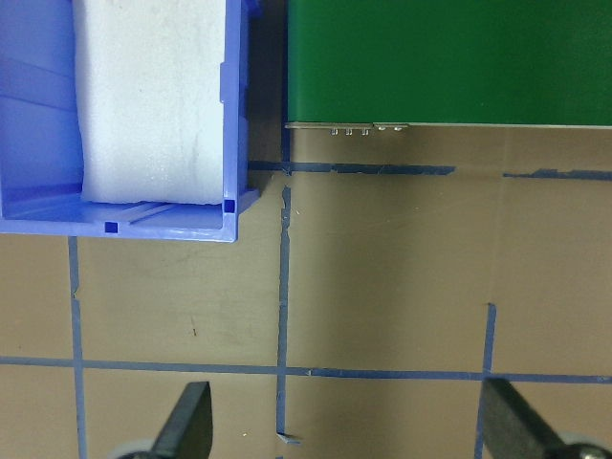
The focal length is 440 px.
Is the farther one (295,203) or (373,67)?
(295,203)

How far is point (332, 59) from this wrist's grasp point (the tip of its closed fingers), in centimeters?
32.0

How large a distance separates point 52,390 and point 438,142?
0.535m

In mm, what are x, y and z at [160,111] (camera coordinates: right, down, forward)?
(-150, -121, 447)

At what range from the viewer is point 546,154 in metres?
0.483

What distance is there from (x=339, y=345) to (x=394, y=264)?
0.376ft

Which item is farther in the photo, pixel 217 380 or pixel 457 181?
pixel 217 380

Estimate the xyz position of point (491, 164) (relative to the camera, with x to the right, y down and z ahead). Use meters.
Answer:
(0.199, -0.073, 0.485)

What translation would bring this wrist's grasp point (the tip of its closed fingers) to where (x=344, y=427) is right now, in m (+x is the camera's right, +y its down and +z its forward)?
(0.031, 0.180, 0.374)

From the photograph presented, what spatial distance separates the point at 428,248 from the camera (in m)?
0.500

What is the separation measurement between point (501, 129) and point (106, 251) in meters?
0.457

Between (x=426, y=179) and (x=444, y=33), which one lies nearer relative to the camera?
(x=444, y=33)

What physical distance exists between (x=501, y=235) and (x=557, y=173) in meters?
0.089

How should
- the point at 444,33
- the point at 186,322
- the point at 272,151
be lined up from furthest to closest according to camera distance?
the point at 186,322, the point at 272,151, the point at 444,33

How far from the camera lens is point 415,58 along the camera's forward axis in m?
0.400

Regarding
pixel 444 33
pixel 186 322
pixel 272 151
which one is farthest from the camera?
pixel 186 322

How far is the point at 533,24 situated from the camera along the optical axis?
39.7 centimetres

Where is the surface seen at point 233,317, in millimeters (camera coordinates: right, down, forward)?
(-87, 101, 514)

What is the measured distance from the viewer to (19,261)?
19.91 inches

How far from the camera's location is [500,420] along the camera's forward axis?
12.9 cm

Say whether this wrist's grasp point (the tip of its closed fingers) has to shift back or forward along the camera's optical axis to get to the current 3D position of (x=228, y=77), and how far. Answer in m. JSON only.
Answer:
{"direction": "forward", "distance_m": 0.180}

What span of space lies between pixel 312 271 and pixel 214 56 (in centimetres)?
24.8

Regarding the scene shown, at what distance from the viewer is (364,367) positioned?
20.56 inches

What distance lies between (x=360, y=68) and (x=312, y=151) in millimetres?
111

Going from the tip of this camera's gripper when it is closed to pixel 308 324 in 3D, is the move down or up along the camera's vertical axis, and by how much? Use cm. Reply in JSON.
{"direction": "down", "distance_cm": 5.1}

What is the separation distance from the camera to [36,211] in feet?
1.287

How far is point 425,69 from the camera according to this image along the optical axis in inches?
15.80
